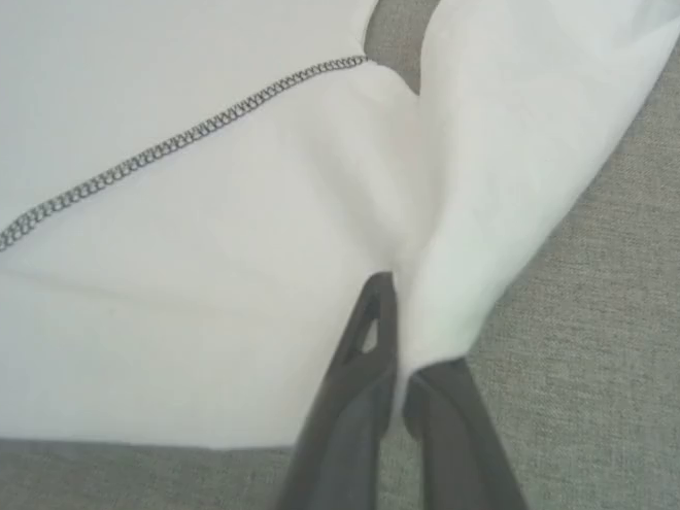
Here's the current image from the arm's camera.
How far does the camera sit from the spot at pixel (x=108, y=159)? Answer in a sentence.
From the viewpoint of this photo, the spot at pixel (x=108, y=159) is 0.195 m away.
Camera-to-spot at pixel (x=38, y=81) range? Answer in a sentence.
Seen from the camera, the spot at pixel (x=38, y=81) lies at a depth of 0.221 m.
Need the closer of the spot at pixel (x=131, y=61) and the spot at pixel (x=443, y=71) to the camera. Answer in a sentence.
Of the spot at pixel (x=131, y=61) and the spot at pixel (x=443, y=71), the shallower in depth is the spot at pixel (x=443, y=71).
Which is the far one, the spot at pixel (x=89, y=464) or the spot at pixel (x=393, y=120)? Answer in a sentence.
Measured from the camera, the farther of the spot at pixel (x=89, y=464) and the spot at pixel (x=393, y=120) is the spot at pixel (x=393, y=120).
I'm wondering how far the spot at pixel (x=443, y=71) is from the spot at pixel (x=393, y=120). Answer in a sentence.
The spot at pixel (x=393, y=120) and the spot at pixel (x=443, y=71) are 0.027 m apart.
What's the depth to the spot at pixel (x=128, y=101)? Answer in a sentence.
Relative to the camera, the spot at pixel (x=128, y=101) sits at a depth of 0.209 m.
